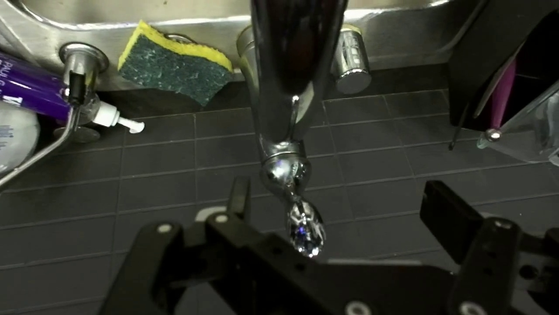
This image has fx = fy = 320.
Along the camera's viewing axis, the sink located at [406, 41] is forty-two centimetres out.
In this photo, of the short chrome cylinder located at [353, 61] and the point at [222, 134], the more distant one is the point at [222, 134].
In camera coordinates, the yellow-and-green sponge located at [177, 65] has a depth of thirty-six centimetres.
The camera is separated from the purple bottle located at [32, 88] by thirty-four centimetres.
